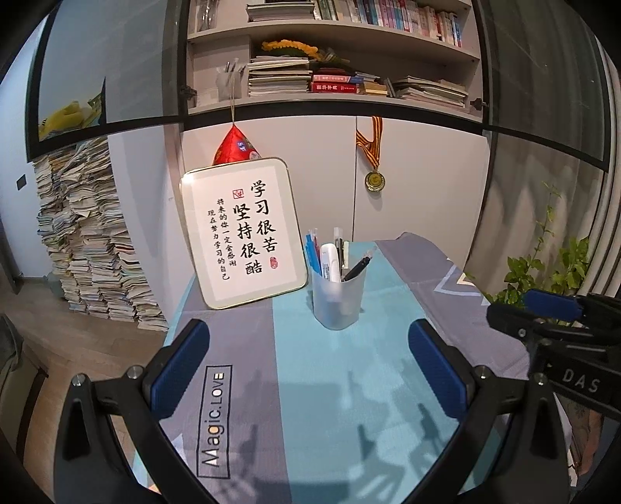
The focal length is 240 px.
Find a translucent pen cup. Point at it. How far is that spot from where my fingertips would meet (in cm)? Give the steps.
Where the fingertips would meet: at (311, 315), depth ≈ 13.1 cm
Translucent pen cup: at (337, 301), depth ≈ 32.0 cm
Forward = object depth - fingertip depth = 32.0 - 13.1 = 18.9 cm
Right of the fingertips ≈ 3.5 cm
Down from the fingertips ≈ 3.2 cm
Total distance = √(forward² + right² + down²) = √(18.9² + 3.5² + 3.2²) = 19.5 cm
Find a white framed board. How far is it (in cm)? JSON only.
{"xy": [238, 207], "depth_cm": 38.4}
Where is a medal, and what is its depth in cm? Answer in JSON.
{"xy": [373, 181], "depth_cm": 68.3}
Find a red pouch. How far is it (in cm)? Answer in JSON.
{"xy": [236, 147], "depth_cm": 53.9}
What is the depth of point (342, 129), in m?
0.613
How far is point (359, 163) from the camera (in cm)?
66.8
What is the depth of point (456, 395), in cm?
6.0
